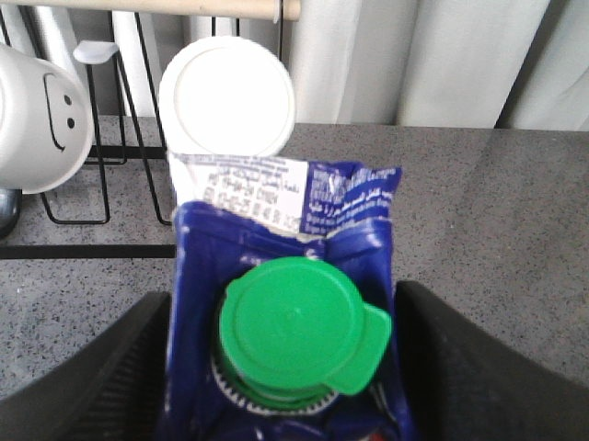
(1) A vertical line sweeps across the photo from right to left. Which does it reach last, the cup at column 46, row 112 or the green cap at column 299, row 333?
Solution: The cup.
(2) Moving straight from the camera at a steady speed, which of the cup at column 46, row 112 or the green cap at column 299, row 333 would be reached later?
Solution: The cup.
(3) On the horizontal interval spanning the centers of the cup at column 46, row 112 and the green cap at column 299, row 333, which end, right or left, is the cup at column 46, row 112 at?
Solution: Left.
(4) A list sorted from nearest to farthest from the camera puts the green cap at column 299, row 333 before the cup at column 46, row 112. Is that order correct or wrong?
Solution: Correct.
